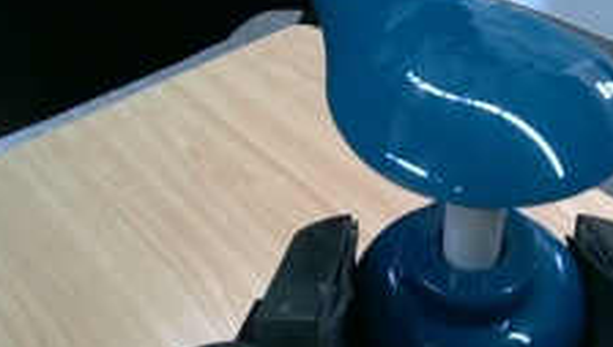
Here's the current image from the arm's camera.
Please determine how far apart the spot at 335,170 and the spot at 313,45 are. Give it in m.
Roughly 0.195 metres.
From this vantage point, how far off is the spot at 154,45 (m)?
Roughly 0.982 metres.
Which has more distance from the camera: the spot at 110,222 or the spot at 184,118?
The spot at 184,118.
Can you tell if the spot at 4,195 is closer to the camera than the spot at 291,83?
Yes.
